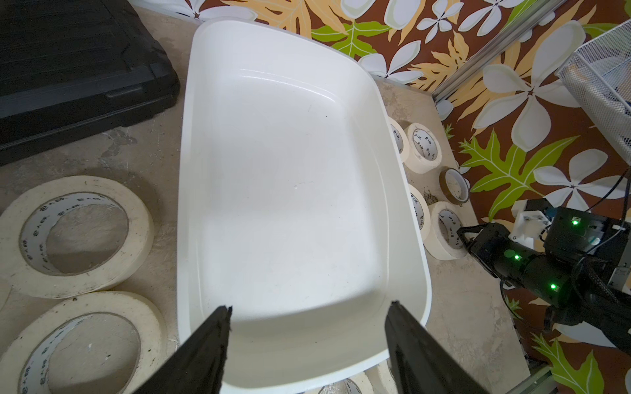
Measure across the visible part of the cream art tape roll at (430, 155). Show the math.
Actual span ≈ 11.8 cm
Edge pixels: (422, 173), (425, 126)
Span in the image = √((425 - 422)² + (173 - 126)²) = 47 px
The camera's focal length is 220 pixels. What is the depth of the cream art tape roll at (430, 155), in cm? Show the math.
Distance from the camera = focal length · actual span / span in the image = 220 · 11.8 / 47 = 55.2 cm
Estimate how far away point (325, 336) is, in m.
0.305
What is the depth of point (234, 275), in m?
0.298
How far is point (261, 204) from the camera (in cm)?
34.7
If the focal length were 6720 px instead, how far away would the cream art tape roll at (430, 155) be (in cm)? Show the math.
Distance from the camera = focal length · actual span / span in the image = 6720 · 11.8 / 47 = 1687.1 cm
